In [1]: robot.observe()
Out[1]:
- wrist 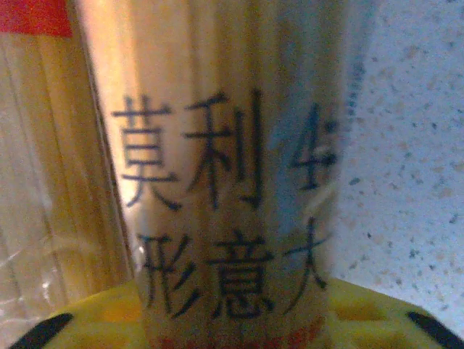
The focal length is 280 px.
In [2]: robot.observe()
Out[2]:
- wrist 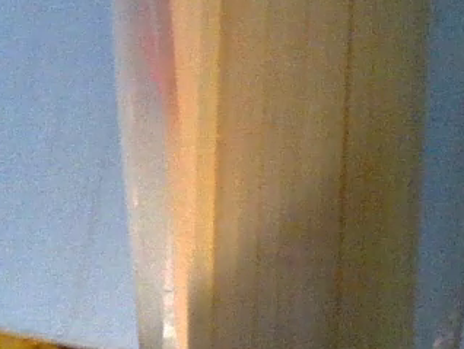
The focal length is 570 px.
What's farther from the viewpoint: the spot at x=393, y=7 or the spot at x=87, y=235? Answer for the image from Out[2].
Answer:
The spot at x=87, y=235.
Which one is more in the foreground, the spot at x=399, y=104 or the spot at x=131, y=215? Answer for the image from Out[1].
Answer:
The spot at x=131, y=215.
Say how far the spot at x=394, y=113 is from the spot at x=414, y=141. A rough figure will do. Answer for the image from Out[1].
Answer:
1 centimeter.
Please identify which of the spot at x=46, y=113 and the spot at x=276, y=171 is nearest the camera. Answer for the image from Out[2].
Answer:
The spot at x=276, y=171.
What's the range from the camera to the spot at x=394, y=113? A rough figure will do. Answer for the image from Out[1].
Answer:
8 centimeters.
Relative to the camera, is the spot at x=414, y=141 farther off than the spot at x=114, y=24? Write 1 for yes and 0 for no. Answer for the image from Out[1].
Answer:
1
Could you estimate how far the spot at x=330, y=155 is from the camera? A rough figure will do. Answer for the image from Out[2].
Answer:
6 centimeters.
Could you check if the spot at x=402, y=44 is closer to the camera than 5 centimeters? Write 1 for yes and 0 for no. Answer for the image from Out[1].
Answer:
0
